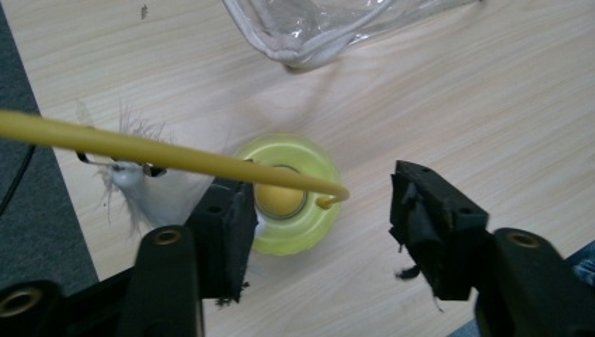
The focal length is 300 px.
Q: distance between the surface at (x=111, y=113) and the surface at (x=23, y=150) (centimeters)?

82.6

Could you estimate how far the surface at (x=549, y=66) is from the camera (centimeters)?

33.4

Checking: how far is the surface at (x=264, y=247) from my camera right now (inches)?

8.5

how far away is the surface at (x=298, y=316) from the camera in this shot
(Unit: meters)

0.244

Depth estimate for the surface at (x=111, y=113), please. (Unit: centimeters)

26.3

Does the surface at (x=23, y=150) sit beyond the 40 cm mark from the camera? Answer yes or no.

yes

